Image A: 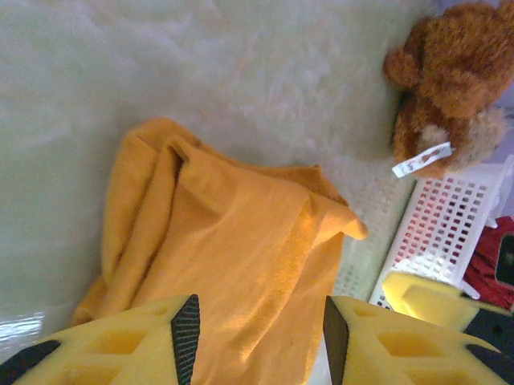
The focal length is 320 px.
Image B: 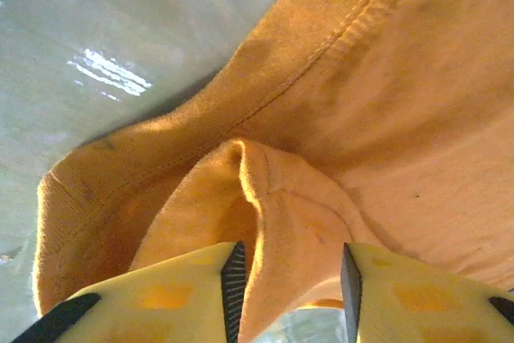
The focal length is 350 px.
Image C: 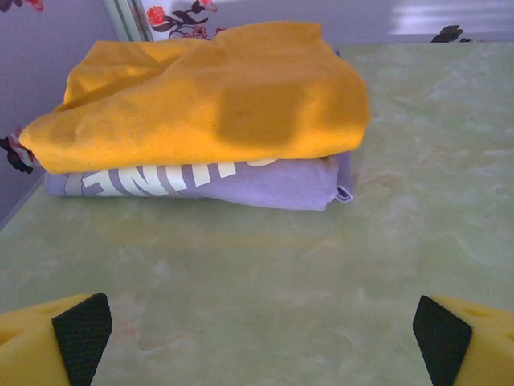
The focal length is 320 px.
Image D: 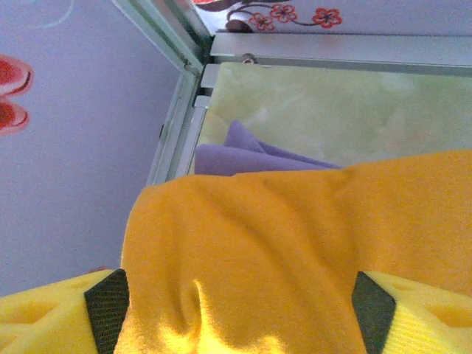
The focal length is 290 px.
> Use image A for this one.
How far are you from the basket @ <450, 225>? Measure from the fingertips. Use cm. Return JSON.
{"value_cm": 42.4}
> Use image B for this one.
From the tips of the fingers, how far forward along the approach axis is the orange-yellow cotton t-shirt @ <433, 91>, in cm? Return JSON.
{"value_cm": 6.3}
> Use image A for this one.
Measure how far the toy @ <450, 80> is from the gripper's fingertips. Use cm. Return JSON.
{"value_cm": 28.6}
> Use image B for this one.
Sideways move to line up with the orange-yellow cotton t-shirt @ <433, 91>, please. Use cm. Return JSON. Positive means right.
{"right_cm": 5.6}
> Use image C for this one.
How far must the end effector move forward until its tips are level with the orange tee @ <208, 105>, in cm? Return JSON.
{"value_cm": 10.9}
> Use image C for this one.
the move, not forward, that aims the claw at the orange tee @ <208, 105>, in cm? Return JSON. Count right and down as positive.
{"right_cm": -3.0, "down_cm": -2.9}
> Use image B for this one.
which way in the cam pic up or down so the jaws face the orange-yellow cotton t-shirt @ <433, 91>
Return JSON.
{"value": "up"}
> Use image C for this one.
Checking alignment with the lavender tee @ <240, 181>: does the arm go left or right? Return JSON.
{"value": "left"}
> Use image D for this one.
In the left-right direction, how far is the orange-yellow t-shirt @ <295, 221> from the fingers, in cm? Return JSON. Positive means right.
{"right_cm": 2.5}
